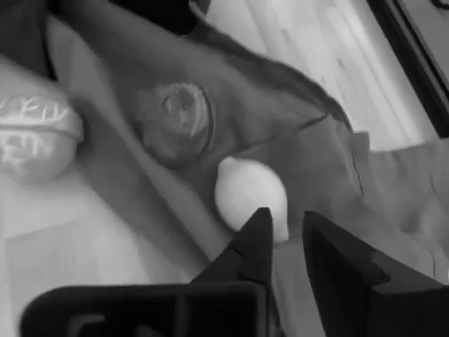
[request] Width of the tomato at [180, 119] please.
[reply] ~2.1 inches
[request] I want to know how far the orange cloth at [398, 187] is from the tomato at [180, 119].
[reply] ~6.9 inches
